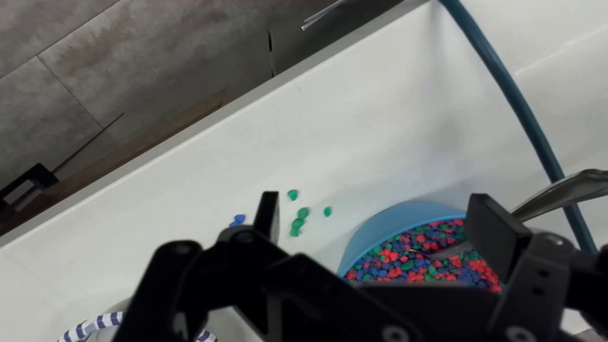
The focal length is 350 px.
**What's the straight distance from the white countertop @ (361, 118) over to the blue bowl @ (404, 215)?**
approx 3.1 inches

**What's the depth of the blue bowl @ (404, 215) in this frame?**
Roughly 10.3 inches from the viewpoint.

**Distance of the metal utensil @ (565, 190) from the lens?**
7.9 inches, roughly.

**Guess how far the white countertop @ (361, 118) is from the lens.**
10.3 inches, roughly.

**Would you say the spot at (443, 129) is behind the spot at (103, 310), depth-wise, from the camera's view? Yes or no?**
no

